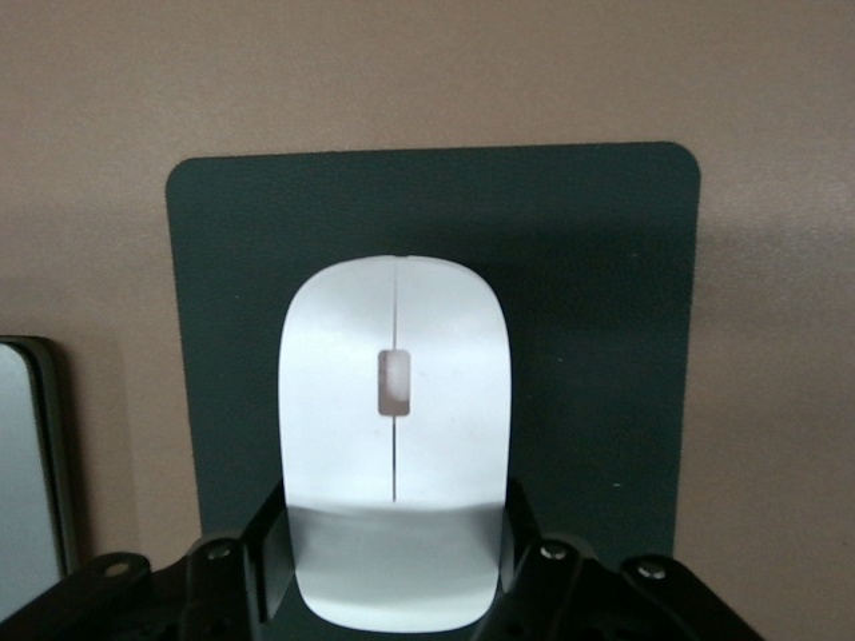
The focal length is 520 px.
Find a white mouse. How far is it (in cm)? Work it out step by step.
Position in the image: (396, 354)
Edge pixels: (281, 444), (508, 444)
Size in the image = 508 - 281 = 227 px
Physical size: about 5.4 cm
Distance = focal length * physical size / size in the image = 520 * 5.4 / 227 = 12.4 cm
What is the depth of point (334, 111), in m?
0.155
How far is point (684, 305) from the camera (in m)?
0.157
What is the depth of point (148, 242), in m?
0.166
